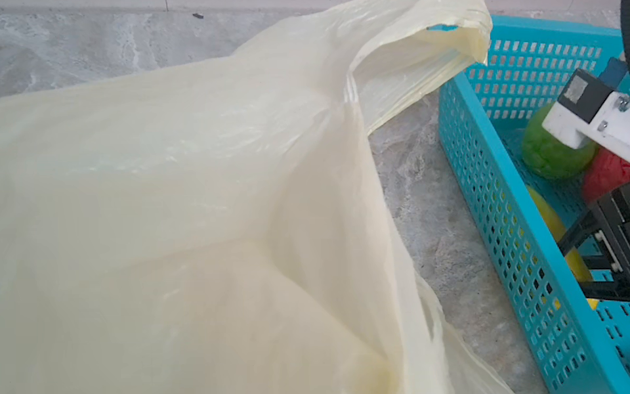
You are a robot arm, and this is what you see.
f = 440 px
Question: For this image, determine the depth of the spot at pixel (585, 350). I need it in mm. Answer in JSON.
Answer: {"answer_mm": 240}

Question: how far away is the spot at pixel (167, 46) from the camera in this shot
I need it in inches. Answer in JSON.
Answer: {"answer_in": 20.5}

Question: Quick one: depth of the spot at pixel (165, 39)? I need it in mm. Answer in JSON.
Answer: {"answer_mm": 529}

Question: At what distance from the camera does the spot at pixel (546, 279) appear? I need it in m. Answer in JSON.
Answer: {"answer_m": 0.274}

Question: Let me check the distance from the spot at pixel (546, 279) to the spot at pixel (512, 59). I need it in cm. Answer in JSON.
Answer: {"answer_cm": 28.4}

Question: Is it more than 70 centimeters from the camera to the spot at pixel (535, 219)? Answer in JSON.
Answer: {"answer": false}

